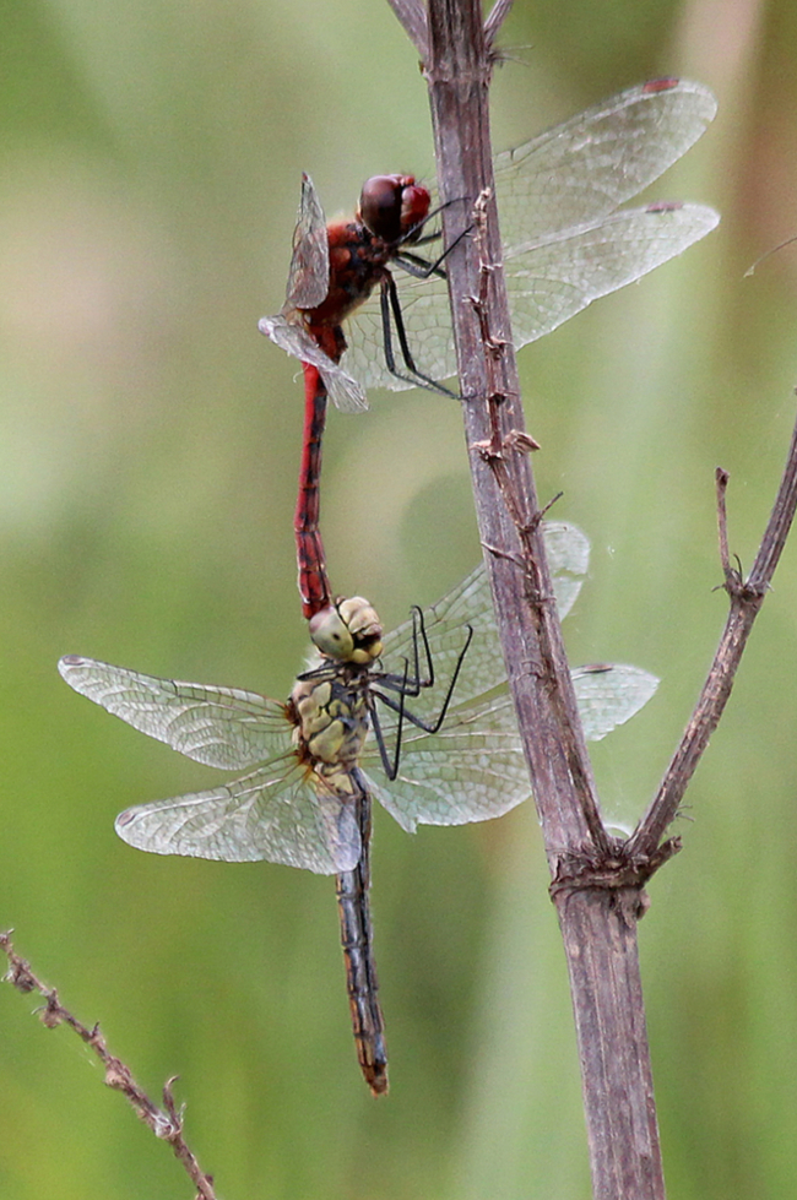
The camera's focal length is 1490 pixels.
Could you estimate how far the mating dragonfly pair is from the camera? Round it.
12 cm or so.
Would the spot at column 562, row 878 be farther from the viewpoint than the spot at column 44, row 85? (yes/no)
no
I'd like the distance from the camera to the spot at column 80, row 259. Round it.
I'd estimate 15 cm.
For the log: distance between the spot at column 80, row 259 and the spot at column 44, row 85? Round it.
Approximately 2 cm.
